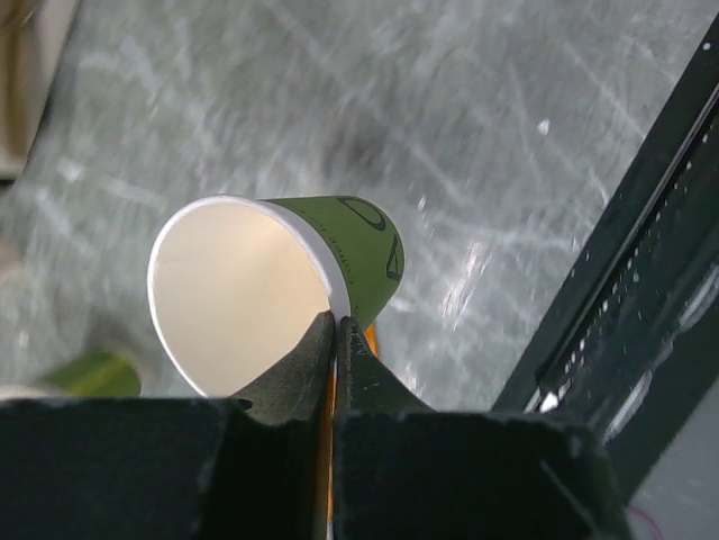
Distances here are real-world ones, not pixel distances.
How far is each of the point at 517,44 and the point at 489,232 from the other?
0.14 metres

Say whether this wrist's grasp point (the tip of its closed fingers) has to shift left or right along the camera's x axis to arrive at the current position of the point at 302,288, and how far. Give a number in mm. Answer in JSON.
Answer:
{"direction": "left", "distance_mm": 21}

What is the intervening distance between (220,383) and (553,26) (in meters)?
0.32

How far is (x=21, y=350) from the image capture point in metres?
0.42

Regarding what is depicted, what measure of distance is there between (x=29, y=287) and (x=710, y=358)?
60.2 cm

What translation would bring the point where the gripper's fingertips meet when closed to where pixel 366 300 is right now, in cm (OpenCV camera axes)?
(0.9, -0.7, 2.3)

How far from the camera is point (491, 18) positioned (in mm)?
312

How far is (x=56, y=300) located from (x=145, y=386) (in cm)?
11.3

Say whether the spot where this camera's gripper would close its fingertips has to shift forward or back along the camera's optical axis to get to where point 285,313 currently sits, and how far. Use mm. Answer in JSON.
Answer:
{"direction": "forward", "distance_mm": 55}

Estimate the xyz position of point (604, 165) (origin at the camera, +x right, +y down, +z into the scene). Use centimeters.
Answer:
(18.9, -8.1, 33.3)

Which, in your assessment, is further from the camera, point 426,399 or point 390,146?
point 426,399

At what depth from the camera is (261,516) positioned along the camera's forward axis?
0.05 metres

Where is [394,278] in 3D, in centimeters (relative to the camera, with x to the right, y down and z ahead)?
(1.8, 0.3, 21.0)

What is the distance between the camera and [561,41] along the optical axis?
0.31 meters

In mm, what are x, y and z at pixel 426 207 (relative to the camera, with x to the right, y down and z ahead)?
(55, -52, 353)

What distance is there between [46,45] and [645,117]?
44.8 cm

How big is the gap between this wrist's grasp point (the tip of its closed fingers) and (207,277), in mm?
67

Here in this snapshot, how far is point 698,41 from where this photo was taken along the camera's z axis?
305 mm

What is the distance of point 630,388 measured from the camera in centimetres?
37.6

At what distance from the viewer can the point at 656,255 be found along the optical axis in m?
0.35

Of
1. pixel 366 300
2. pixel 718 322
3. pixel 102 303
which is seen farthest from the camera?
pixel 102 303

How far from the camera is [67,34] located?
13.20 inches

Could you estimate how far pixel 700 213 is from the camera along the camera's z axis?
33.3cm

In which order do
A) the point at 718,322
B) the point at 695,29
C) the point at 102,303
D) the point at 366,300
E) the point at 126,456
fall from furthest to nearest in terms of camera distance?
the point at 102,303 → the point at 718,322 → the point at 695,29 → the point at 366,300 → the point at 126,456

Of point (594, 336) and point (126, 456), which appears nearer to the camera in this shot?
point (126, 456)

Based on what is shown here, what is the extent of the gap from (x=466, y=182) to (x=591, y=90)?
0.11 m
